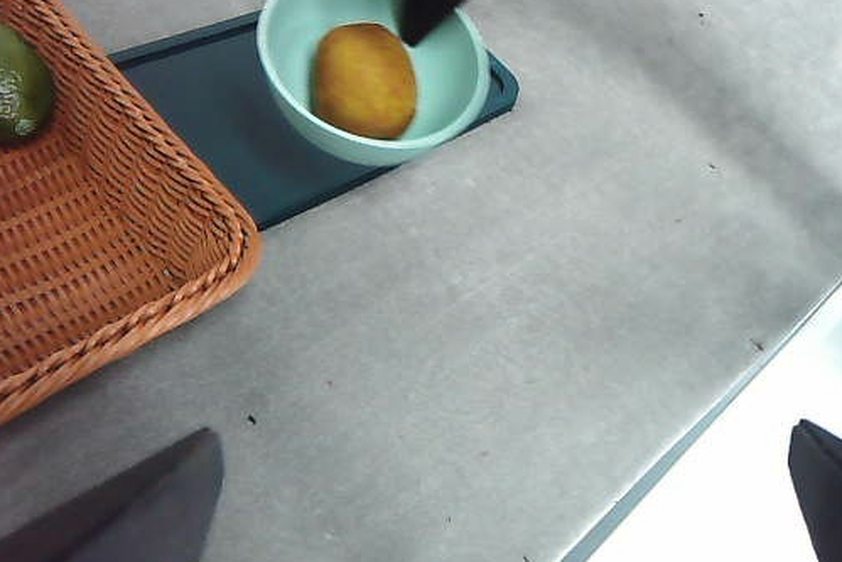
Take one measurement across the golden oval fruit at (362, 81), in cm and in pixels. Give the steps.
Actual span ≈ 6.5 cm
Edge pixels: (313, 81), (415, 81)
Apparent span = 415 − 313 = 102 px
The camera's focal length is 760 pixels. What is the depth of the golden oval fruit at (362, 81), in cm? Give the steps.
Distance = focal length × actual span ÷ apparent span = 760 × 6.5 ÷ 102 = 48.4 cm
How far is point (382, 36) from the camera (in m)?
0.50
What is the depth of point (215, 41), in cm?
53.7
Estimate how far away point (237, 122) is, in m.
0.50
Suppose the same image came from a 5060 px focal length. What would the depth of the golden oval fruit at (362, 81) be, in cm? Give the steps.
Distance = focal length × actual span ÷ apparent span = 5060 × 6.5 ÷ 102 = 322.5 cm
